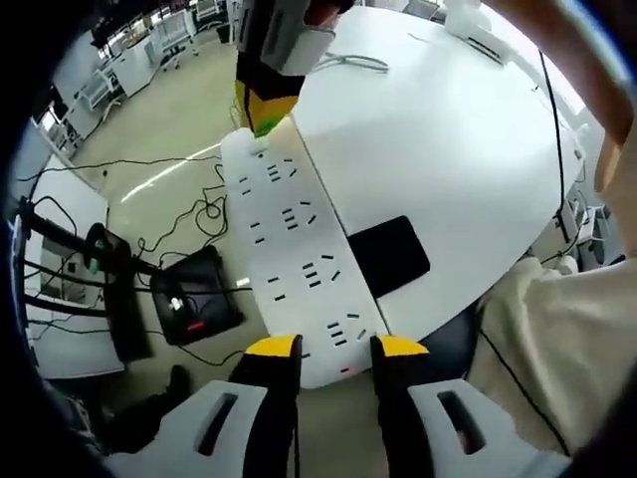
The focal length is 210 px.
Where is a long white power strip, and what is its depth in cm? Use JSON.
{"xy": [313, 294], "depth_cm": 13.0}
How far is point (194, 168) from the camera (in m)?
0.987
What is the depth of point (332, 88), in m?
0.216
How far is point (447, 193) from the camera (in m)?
0.181
